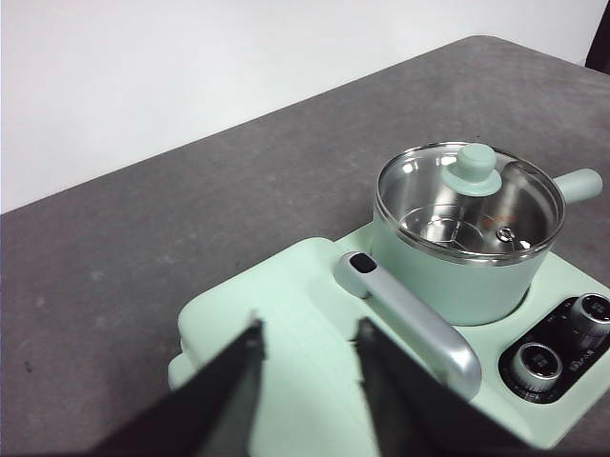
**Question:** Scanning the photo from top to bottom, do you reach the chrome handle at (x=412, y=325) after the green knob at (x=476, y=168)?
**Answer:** yes

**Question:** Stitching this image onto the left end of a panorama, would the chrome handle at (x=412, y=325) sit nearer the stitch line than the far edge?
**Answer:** yes

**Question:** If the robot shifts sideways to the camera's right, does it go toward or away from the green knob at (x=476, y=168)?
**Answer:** toward

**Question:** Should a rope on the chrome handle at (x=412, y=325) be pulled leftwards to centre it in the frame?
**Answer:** yes

